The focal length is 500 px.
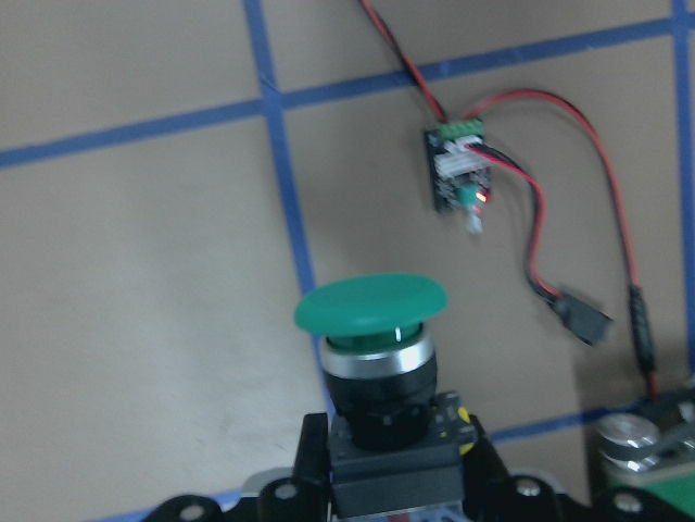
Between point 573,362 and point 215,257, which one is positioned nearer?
point 215,257

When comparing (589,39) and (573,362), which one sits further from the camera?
(573,362)

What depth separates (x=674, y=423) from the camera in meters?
0.273

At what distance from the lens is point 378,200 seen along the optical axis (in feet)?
0.979

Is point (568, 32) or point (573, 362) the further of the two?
point (573, 362)

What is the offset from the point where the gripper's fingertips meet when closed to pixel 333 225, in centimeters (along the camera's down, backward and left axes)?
(-8.0, -13.9, 2.2)

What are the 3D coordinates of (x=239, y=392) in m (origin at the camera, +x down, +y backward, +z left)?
(0.080, -0.314, 0.069)

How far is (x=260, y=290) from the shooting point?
11.93 inches

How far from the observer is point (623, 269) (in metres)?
0.319

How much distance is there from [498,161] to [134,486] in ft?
0.991

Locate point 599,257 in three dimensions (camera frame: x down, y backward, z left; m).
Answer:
(-0.004, -0.316, -0.157)

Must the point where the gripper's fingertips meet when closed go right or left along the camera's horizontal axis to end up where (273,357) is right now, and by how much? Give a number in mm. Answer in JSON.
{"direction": "left", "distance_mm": 60}

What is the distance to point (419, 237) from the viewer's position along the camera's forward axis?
30.5 cm

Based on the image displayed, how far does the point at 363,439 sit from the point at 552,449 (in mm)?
267

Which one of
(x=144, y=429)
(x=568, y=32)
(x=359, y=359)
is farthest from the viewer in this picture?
(x=144, y=429)

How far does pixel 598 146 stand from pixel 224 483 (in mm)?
313

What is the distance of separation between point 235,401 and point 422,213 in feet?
0.540

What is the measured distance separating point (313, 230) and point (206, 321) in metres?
0.085

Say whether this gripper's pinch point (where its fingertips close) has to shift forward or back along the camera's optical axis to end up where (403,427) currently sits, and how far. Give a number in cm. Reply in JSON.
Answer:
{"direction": "back", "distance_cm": 4.1}

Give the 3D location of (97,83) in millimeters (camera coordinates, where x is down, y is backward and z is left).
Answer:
(-98, -274, 138)

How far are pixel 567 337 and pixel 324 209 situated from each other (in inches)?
6.96

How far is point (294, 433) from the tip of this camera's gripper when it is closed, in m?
0.177

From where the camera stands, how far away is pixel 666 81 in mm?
298

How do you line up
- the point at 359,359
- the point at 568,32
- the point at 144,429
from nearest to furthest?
the point at 359,359 < the point at 568,32 < the point at 144,429

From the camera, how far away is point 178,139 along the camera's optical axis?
0.928 ft

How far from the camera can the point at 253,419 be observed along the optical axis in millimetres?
319

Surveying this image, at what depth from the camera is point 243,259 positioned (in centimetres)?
29.9
